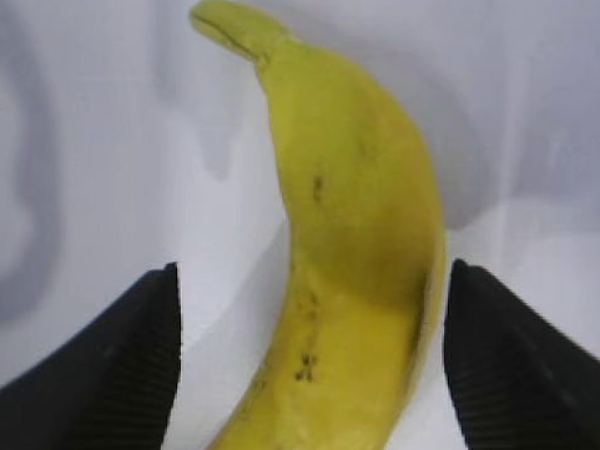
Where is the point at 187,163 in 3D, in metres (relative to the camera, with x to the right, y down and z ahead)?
(-0.031, -0.017, 0.168)

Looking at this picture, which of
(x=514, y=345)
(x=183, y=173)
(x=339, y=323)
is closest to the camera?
(x=514, y=345)

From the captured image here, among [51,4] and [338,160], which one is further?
[51,4]

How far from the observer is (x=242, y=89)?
16.1 cm

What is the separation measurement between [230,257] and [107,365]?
0.08m

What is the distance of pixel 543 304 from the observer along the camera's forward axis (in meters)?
0.15

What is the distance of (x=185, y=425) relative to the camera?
182 millimetres

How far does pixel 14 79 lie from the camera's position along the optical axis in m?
0.18

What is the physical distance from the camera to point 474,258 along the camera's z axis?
15.3cm

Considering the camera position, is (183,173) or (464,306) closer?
(464,306)

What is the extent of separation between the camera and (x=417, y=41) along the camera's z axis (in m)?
0.15

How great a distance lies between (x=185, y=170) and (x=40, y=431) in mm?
105

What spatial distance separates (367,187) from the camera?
0.399 feet

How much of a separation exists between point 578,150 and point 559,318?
1.61 inches

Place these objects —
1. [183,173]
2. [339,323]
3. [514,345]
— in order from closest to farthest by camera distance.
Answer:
[514,345]
[339,323]
[183,173]

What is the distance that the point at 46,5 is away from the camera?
17.3cm

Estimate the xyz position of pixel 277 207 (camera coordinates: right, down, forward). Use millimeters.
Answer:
(-6, -5, 163)

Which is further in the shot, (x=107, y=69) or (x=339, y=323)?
(x=107, y=69)

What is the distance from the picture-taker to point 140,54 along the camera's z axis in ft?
0.55

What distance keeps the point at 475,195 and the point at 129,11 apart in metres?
0.10

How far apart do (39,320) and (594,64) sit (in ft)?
0.55

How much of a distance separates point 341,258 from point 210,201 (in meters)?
0.06

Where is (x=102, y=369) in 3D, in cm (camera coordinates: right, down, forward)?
(-2.6, 1.9, 8.5)
